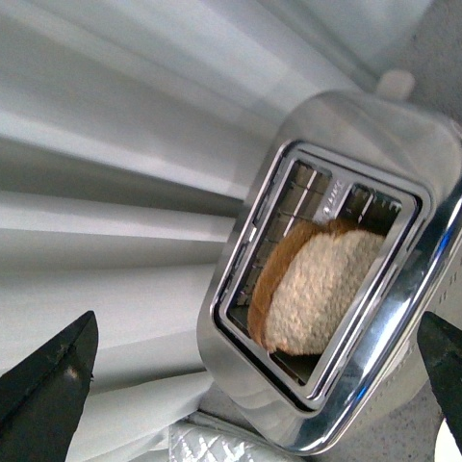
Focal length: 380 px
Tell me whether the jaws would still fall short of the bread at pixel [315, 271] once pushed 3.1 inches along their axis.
Yes
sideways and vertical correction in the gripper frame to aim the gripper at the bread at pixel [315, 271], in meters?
Right 0.05 meters, then down 0.07 meters
